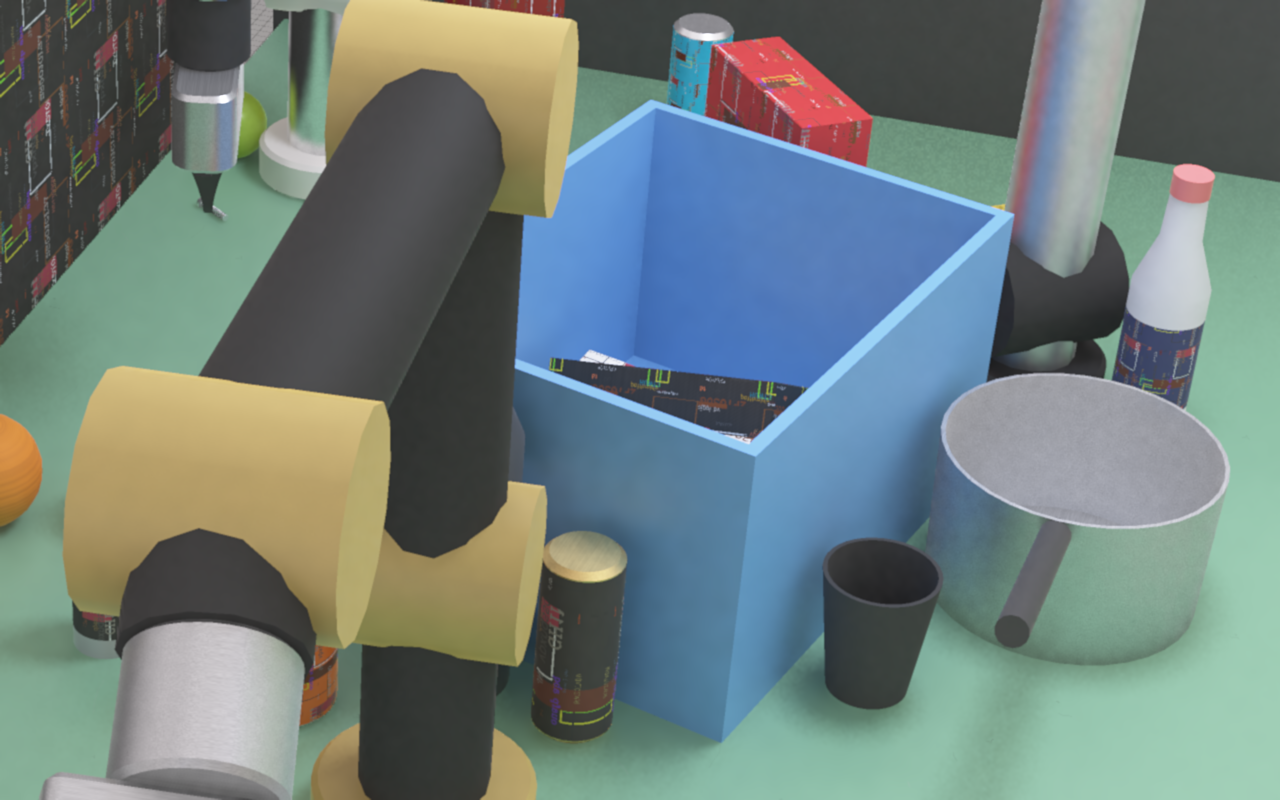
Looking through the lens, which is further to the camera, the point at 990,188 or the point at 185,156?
the point at 990,188

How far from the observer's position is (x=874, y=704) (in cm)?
180.3

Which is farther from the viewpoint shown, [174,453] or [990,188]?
[990,188]

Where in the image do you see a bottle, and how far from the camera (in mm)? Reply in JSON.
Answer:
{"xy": [1169, 296], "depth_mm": 2031}

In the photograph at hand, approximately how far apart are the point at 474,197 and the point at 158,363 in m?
0.84

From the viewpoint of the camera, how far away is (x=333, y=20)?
229.2 cm

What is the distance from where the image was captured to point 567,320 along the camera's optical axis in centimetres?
204.2

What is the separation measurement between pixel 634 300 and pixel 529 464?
41.7cm

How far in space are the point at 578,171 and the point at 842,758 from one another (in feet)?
1.59

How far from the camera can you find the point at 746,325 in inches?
82.77

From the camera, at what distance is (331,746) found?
65.88 inches

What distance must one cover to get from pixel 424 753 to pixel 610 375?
358mm

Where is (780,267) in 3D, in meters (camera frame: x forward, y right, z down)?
(2.063, 0.106, -0.100)

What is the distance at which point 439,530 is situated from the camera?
151.4 centimetres

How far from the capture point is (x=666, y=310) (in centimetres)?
213.5

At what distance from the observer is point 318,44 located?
230.3cm

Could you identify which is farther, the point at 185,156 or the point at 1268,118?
the point at 1268,118

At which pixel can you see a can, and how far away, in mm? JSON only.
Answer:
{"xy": [578, 636], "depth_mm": 1701}

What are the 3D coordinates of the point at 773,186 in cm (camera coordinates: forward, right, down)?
(203.5, 10.0, -15.9)
